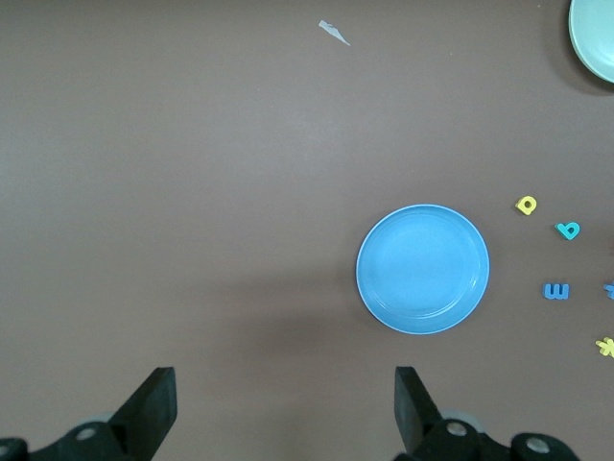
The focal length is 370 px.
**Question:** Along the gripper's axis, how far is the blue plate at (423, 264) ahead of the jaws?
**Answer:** Approximately 40.4 centimetres.

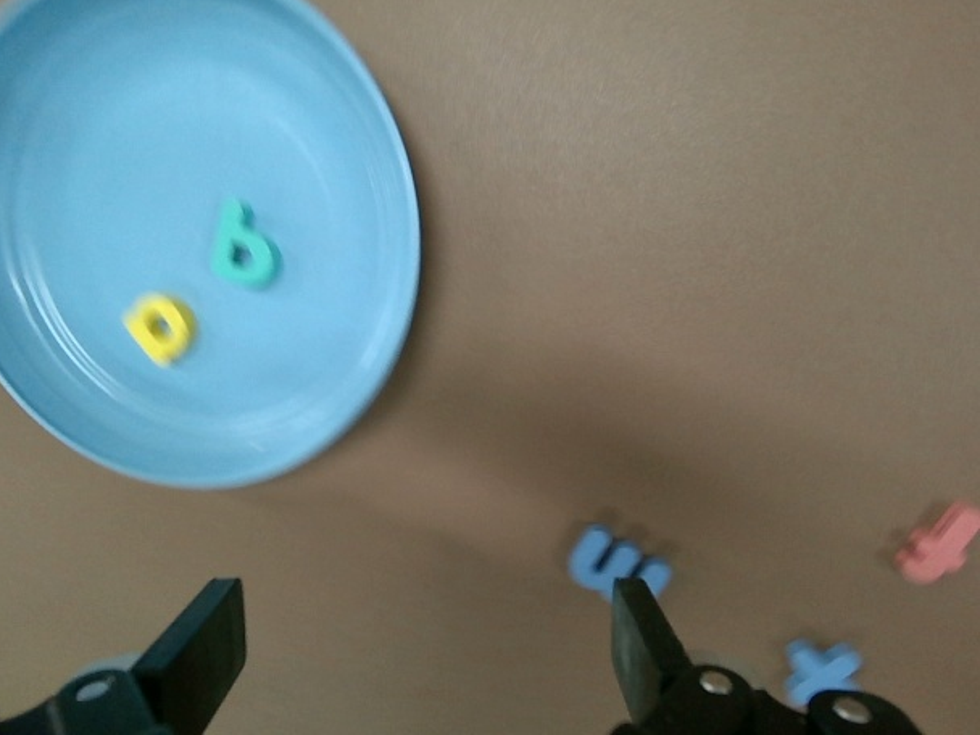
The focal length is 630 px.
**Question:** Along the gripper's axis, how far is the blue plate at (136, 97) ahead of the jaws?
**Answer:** Approximately 9.9 centimetres.

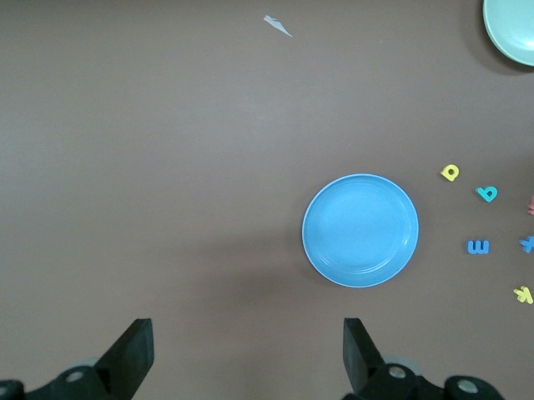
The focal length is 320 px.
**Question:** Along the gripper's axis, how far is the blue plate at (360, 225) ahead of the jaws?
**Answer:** Approximately 40.2 centimetres.

